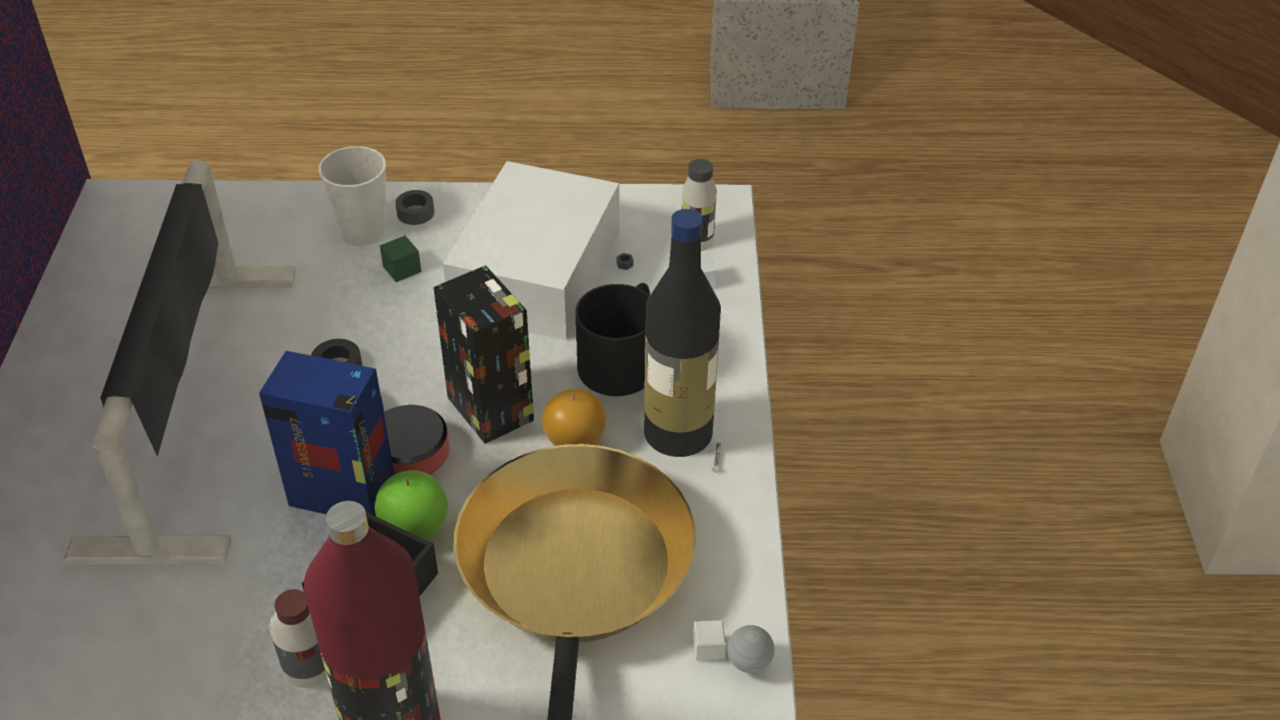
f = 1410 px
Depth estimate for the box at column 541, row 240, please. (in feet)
5.4 ft
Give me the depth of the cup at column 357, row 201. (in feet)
5.6 ft
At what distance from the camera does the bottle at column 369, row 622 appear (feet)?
3.6 ft
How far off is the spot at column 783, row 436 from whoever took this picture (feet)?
9.2 ft
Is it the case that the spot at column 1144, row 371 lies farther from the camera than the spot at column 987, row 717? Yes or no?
yes
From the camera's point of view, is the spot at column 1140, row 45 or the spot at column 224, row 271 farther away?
the spot at column 1140, row 45
